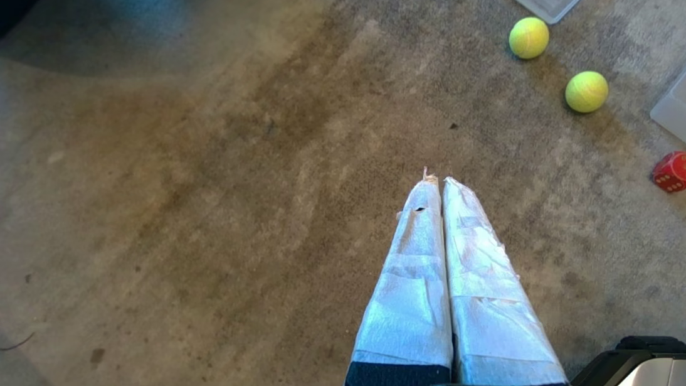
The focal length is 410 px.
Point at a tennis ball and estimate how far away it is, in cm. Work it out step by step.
Position in the image: (530, 29)
Edges: (515, 24), (542, 51)
Size in pixels = √((542 − 515)² + (51 − 24)²) = 38 px
Actual size ≈ 6.5 cm
Distance = focal length × actual size / size in pixels = 410 × 6.5 / 38 = 70.1 cm
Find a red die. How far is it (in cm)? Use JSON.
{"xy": [678, 169], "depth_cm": 62.8}
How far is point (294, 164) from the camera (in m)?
0.69
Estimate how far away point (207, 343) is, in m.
0.62
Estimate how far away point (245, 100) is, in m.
0.71
